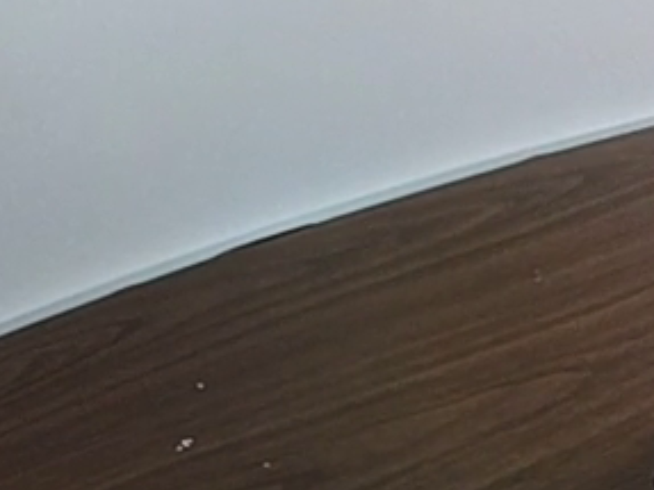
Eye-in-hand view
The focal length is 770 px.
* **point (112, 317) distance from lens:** 568 mm
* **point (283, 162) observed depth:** 630 mm
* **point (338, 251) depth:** 598 mm
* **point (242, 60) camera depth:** 574 mm
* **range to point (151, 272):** 610 mm
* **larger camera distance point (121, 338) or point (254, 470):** point (121, 338)
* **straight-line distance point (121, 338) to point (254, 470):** 168 mm
